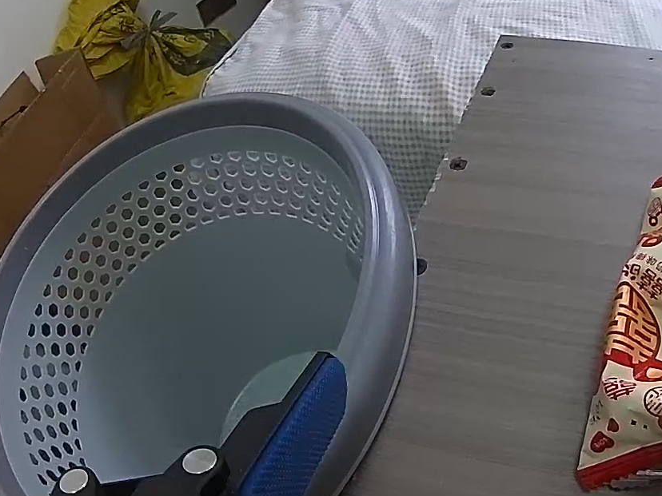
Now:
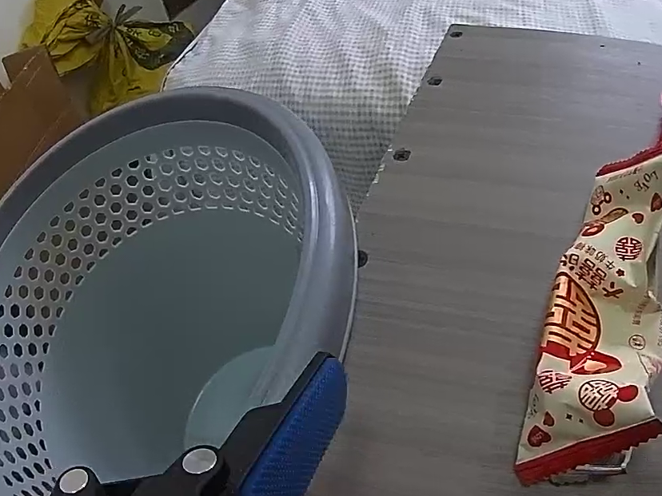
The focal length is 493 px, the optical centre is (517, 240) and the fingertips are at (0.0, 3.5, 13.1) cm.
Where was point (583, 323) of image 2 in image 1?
[644, 332]
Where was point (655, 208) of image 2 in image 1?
out of view
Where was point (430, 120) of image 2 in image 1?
[484, 129]
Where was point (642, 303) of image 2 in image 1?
out of view
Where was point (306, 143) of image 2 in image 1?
[361, 149]
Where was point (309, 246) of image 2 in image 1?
[370, 252]
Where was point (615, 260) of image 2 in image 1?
out of view
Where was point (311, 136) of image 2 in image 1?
[365, 142]
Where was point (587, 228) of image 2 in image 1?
[645, 238]
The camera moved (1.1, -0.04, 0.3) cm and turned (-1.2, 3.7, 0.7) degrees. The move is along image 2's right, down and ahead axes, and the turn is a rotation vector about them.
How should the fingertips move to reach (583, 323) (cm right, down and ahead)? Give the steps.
Match in image 1: (644, 332)
Lens distortion: too large to triangulate
Depth ~ 15.9 cm
Right of the camera = (x - centre x) * depth / focal length = (583 - 517) * 15.9 / 493 = 2.1 cm
Down from the camera = (y - centre y) * depth / focal length = (323 - 240) * 15.9 / 493 = 2.7 cm
Offset = (right, down, depth) - fingertips = (2.1, 2.7, 15.9) - (0.0, 3.5, 13.1) = (2.1, -0.8, 2.8) cm
Between the fingers? no
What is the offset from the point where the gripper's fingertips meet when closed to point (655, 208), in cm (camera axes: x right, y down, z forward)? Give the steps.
Match in image 1: out of view, so can't triangulate
Depth ~ 17.0 cm
Right of the camera ~ 4.9 cm
Down from the camera ~ -1.2 cm
Offset = (right, down, depth) - fingertips = (4.9, -1.2, 17.0) - (0.0, 3.5, 13.1) = (4.9, -4.7, 3.9) cm
Between the fingers? no
